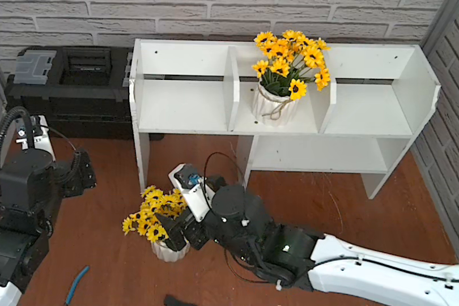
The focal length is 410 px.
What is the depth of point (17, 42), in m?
1.136
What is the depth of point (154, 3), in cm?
104.4
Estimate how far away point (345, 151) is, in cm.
96.8
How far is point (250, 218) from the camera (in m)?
0.538
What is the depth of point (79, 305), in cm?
86.0
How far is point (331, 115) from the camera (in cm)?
79.2
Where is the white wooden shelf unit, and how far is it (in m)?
(375, 97), 0.902 m
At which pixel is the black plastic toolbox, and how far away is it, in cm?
(75, 92), 101.0 cm
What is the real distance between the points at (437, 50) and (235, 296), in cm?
82.7
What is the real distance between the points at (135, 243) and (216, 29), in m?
0.592
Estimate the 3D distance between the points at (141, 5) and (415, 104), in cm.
68.1
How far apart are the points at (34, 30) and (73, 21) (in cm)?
11.6
